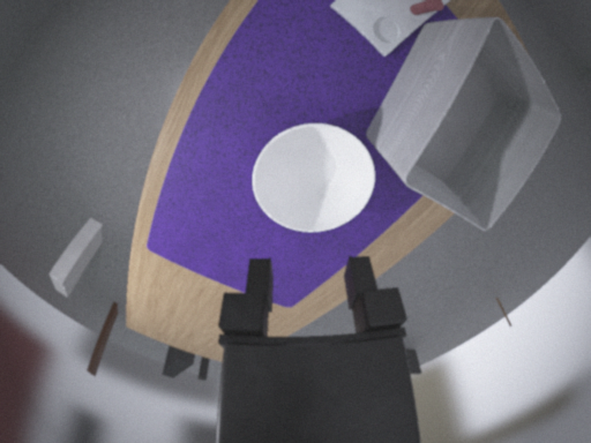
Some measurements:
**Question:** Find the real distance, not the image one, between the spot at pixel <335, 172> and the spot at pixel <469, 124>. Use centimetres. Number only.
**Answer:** 25

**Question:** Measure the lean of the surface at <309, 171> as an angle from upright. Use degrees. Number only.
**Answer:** 90

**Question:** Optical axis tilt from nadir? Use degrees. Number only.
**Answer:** 39

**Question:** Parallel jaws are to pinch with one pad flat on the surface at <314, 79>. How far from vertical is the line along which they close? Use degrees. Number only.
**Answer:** 0

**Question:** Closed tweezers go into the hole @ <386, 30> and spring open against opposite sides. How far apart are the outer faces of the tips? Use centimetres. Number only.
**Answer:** 4

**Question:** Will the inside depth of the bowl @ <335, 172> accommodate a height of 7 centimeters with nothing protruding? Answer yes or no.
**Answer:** no

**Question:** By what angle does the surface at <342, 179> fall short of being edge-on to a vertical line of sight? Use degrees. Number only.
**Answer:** 58

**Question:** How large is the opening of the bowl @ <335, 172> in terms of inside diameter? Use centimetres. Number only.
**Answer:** 16

